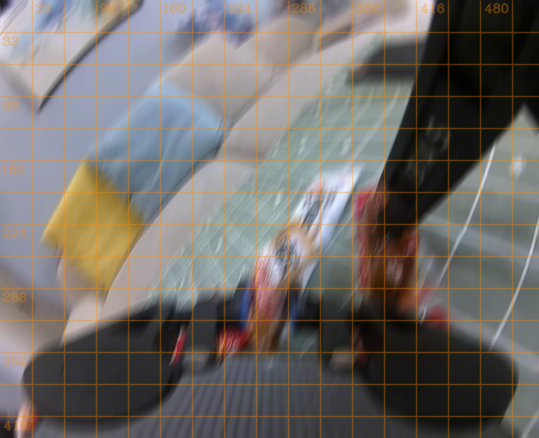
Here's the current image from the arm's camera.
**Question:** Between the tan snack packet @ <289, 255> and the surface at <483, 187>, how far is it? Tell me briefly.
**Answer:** roughly 13.6 cm

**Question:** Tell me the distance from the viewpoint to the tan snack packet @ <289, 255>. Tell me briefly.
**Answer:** 13.9 cm, roughly.

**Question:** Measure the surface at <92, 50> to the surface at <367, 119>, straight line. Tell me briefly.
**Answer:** Roughly 141.5 cm.

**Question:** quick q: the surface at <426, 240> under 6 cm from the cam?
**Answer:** no

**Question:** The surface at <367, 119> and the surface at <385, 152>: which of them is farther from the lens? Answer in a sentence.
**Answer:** My answer is the surface at <367, 119>.

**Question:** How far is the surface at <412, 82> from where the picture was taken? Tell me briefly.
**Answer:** About 24.6 cm from the camera.

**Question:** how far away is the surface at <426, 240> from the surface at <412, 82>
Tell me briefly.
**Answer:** Roughly 23.9 cm.

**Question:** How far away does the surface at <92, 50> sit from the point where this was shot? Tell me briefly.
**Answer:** Roughly 80.8 cm from the viewpoint.

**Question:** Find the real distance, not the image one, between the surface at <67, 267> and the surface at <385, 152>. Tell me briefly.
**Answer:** Around 130.3 cm, point to point.

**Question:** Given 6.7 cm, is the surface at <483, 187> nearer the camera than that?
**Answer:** no

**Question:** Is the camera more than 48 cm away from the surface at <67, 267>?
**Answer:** yes

